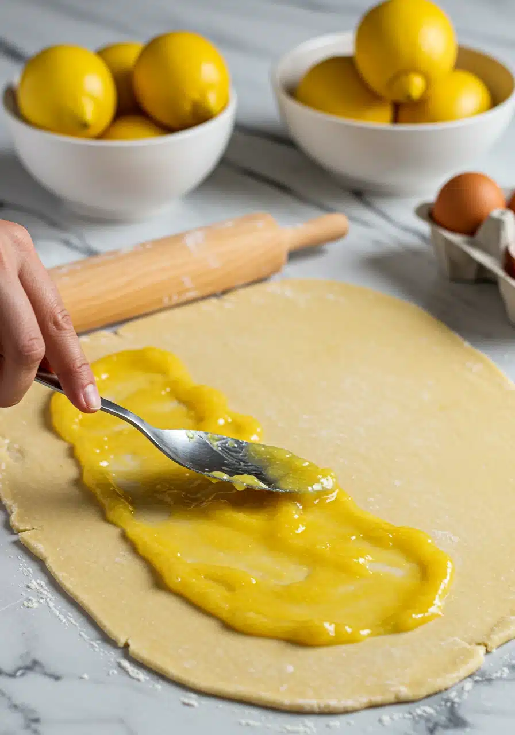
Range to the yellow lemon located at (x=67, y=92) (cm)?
101.2 cm
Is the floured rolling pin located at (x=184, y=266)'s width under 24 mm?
Nope
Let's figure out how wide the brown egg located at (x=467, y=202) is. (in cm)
4.0 cm
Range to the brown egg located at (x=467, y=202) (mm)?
1036 mm
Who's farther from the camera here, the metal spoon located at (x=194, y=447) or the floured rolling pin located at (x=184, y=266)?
The floured rolling pin
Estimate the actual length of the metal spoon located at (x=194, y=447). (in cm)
18.4 cm
